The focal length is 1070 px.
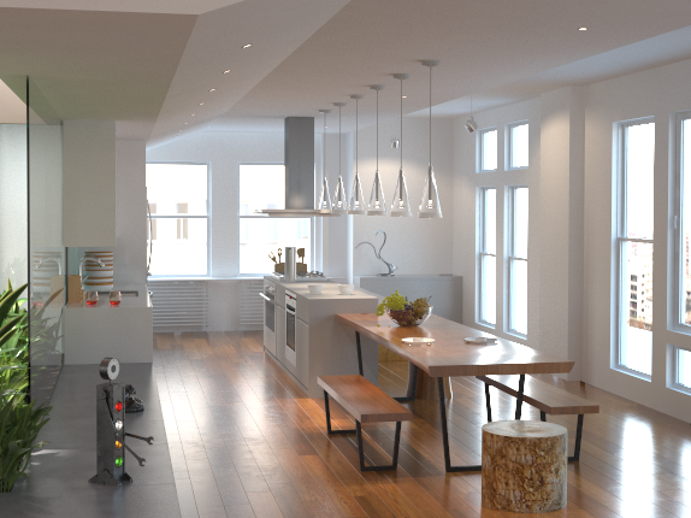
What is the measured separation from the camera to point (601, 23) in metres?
5.29

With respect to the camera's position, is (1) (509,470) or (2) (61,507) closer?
(2) (61,507)

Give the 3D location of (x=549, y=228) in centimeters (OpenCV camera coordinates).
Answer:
(196, -30, 1022)

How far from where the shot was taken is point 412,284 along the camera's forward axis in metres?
13.1

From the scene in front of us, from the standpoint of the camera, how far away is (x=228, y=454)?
694 centimetres

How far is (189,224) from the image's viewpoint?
13.6 m

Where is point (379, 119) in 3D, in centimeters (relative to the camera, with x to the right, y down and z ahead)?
(37, -149, 1141)

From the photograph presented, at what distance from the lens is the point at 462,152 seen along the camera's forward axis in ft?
43.4

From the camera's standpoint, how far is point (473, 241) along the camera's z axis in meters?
12.8

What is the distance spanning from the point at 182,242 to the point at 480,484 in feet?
26.4

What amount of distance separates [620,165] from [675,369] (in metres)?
1.90

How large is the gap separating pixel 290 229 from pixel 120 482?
30.1 ft

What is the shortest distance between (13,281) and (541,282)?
493 cm

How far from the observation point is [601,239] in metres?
9.40

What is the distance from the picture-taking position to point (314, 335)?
29.3 ft

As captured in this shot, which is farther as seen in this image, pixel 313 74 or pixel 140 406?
pixel 313 74

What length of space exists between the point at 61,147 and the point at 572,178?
454 cm

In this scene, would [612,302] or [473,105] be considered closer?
[612,302]

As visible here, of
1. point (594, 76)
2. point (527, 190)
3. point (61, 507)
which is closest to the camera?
point (61, 507)

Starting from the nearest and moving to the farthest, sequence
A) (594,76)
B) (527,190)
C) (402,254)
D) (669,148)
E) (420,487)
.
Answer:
(420,487) < (669,148) < (594,76) < (527,190) < (402,254)

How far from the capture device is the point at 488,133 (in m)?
12.5

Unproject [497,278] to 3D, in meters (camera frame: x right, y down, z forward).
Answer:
(1.71, 0.22, 12.02)

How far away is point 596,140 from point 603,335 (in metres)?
1.73
